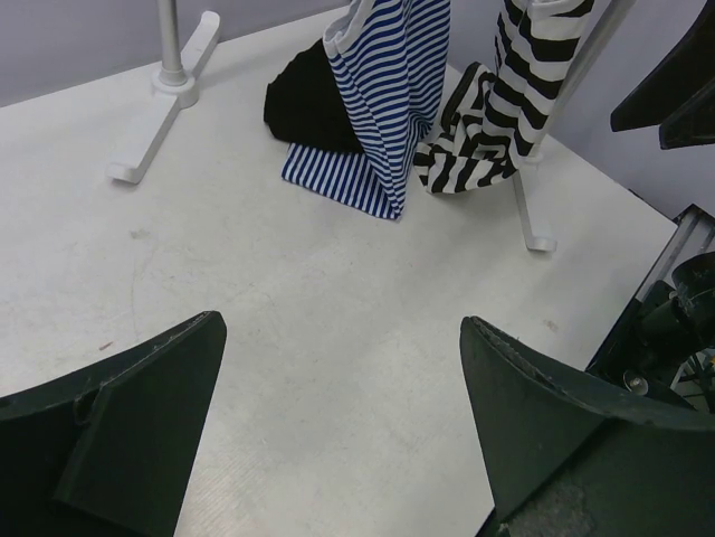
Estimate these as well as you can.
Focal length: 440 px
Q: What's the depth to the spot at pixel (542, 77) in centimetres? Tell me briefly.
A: Around 41.9cm.
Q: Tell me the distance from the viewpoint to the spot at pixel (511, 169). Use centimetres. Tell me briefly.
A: About 53.0cm.
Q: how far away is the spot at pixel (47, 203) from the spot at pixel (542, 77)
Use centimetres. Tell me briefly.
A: approx 52.7cm
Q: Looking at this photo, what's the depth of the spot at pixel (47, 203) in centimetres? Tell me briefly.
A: Around 46.9cm.
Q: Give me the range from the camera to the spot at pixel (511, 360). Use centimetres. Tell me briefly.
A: 10.1cm from the camera.
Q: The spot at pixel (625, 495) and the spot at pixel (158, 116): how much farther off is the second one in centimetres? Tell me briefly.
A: Just about 48.9cm.
